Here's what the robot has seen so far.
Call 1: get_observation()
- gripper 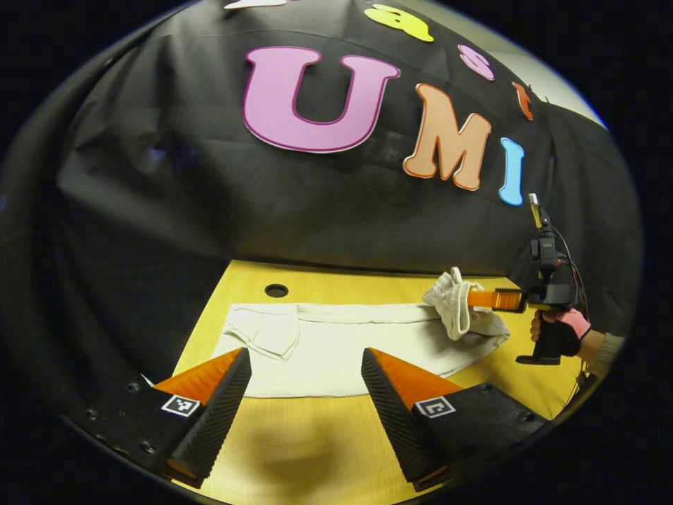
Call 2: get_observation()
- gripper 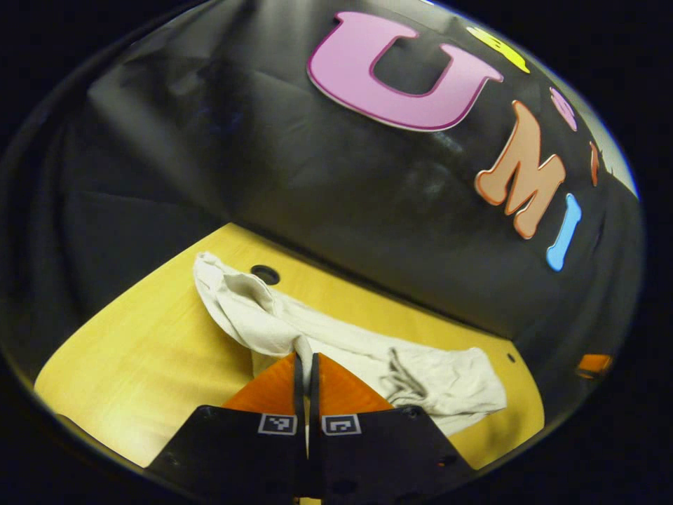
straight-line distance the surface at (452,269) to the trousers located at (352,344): 31.0cm
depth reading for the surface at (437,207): 38.8cm
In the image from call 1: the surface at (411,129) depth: 43.0cm
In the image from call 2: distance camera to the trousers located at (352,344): 28.2cm
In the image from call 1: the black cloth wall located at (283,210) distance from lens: 48.1cm
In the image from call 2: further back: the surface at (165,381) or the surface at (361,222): The surface at (361,222)
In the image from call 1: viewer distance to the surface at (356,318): 42.1cm
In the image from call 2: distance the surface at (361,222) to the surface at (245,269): 22.8cm
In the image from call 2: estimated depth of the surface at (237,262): 35.9cm
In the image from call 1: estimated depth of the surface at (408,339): 38.4cm
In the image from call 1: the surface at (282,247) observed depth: 53.7cm
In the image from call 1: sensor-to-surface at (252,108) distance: 33.1cm
